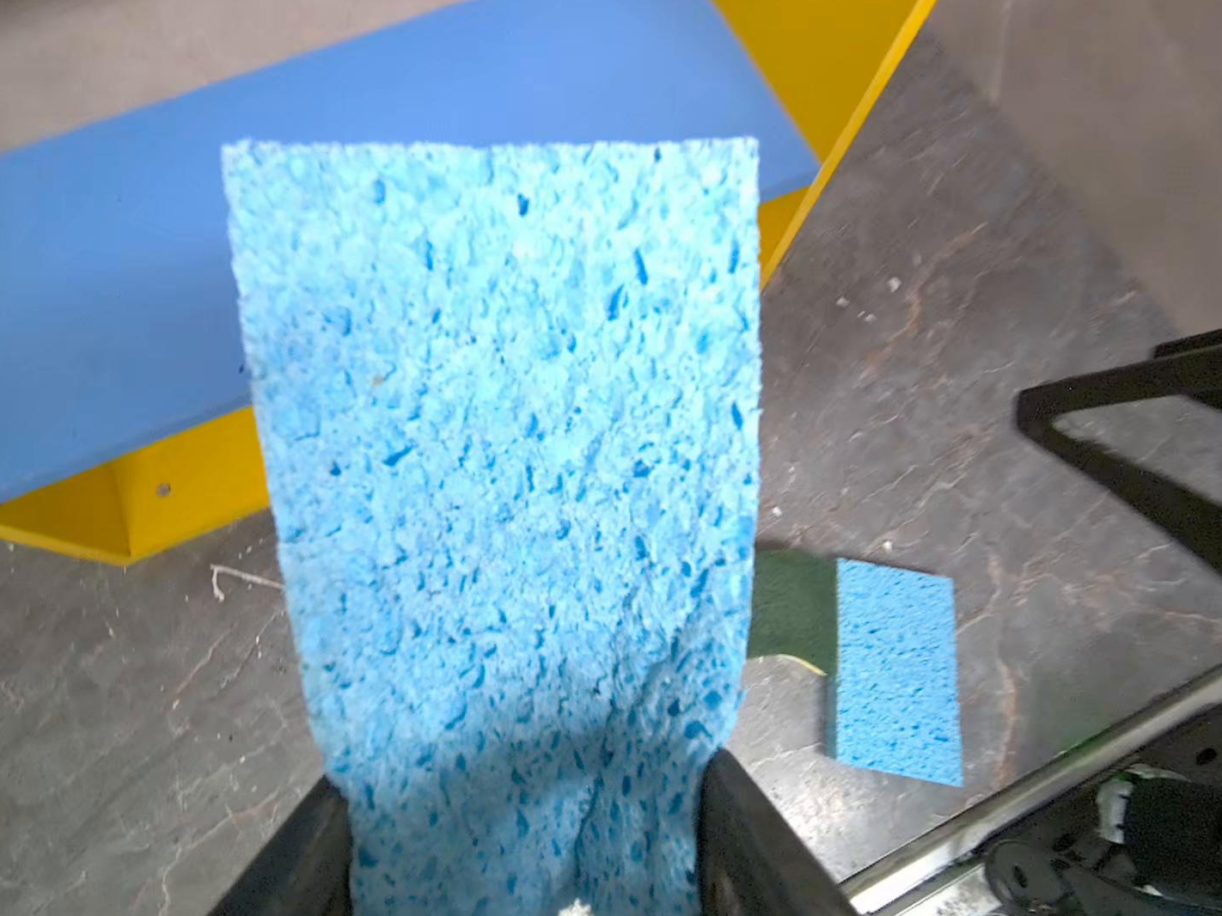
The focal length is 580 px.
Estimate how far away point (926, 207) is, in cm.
49.6
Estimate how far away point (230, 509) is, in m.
0.42
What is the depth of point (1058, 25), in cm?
50.9
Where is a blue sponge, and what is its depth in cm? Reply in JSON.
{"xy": [502, 308], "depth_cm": 6.9}
